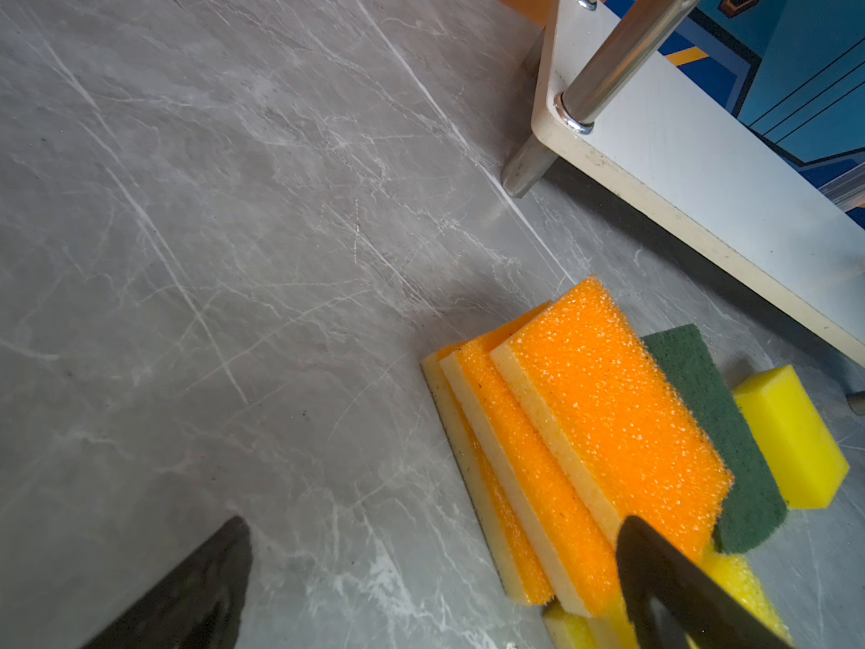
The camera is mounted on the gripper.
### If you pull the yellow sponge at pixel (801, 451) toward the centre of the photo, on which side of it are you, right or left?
left

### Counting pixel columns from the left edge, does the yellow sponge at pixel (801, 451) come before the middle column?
no

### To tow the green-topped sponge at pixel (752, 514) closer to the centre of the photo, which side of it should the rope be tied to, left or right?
left

